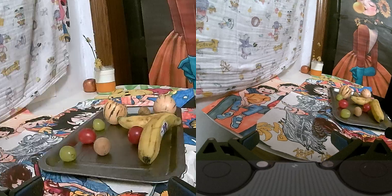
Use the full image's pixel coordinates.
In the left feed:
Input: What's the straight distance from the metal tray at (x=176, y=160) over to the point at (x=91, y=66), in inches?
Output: 28.2
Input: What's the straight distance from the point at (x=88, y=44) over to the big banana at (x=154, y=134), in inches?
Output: 27.4
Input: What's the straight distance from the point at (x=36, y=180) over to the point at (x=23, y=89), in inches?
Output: 19.6
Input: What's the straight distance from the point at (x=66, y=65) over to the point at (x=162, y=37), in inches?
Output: 19.8
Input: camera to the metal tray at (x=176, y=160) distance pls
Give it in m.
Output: 0.214
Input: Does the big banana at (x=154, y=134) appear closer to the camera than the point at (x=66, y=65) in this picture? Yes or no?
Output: yes
